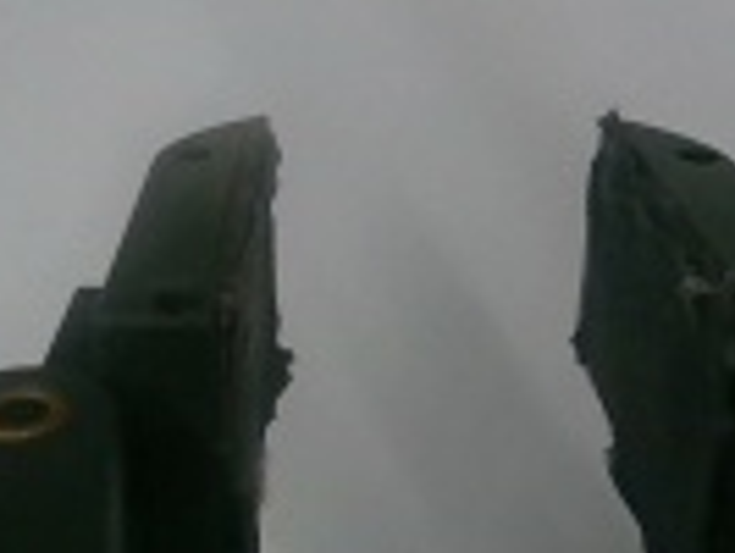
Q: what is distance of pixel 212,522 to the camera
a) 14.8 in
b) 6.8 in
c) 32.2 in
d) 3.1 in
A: d
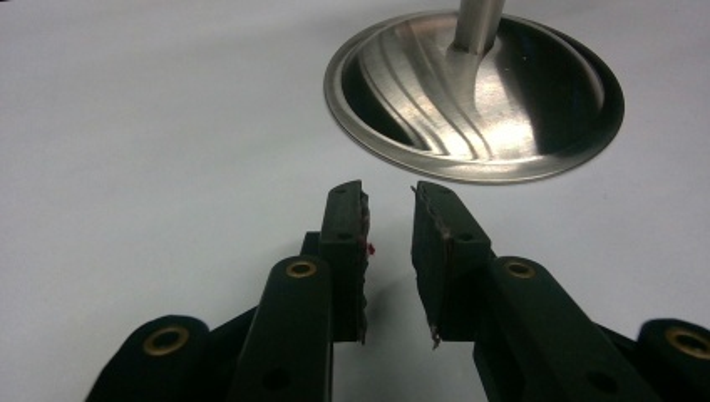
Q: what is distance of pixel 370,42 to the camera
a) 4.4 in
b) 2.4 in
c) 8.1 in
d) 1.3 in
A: c
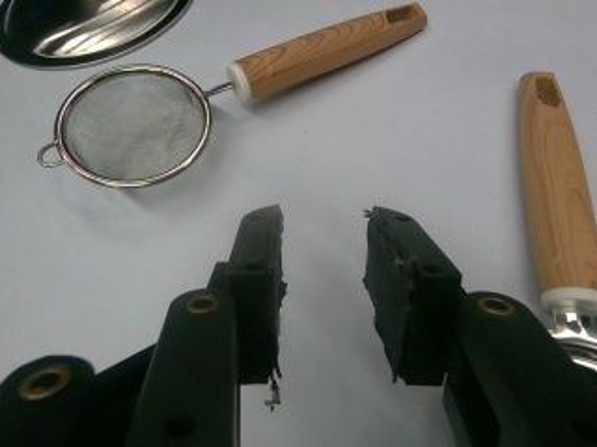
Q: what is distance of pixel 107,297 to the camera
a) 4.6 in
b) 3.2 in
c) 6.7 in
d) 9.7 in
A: c
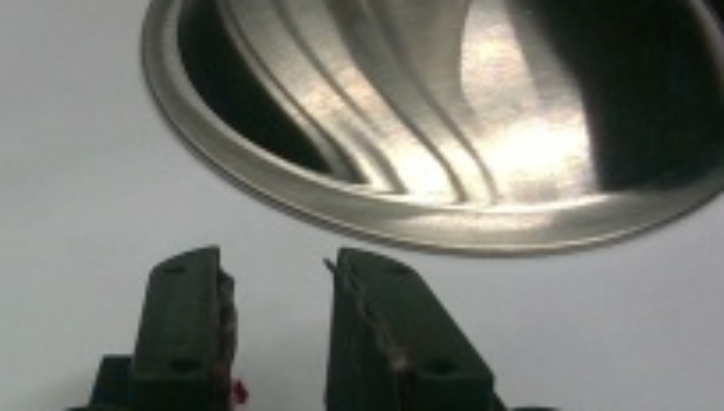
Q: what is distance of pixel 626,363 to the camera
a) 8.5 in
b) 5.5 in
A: b
